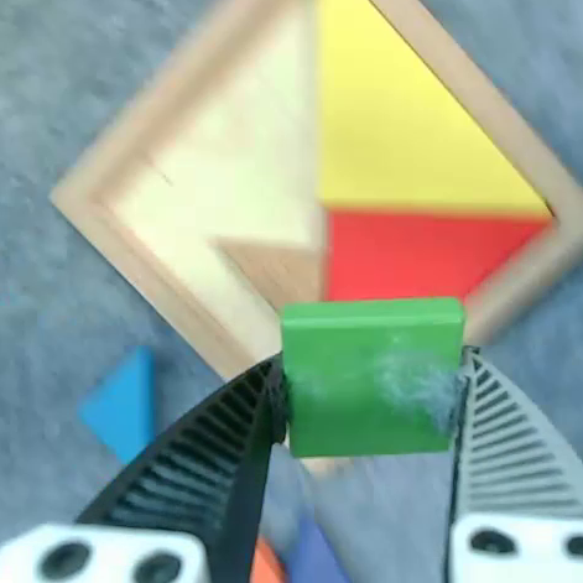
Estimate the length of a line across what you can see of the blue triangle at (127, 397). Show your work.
Real span: about 2.2 cm
Edge pixels: (106, 376), (152, 422)
Apparent span = sqrt((152 - 106)^2 + (422 - 376)^2) = 65 px
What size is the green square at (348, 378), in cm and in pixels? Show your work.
Real span: about 3.5 cm
Edge pixels: (289, 381), (456, 373)
Apparent span = sqrt((456 - 289)^2 + (381 - 373)^2) = 167 px
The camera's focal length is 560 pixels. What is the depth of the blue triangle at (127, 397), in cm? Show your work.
Depth = focal length * real span / apparent span = 560 * 2.2 / 65 = 19.0 cm
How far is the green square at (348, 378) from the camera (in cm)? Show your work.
Depth = focal length * real span / apparent span = 560 * 3.5 / 167 = 11.7 cm
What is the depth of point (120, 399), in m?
0.186
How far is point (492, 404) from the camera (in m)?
0.103
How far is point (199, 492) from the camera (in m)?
0.086
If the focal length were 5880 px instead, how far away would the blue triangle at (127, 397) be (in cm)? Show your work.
Depth = focal length * real span / apparent span = 5880 * 2.2 / 65 = 199.0 cm
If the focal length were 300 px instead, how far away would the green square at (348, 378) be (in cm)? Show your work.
Depth = focal length * real span / apparent span = 300 * 3.5 / 167 = 6.3 cm
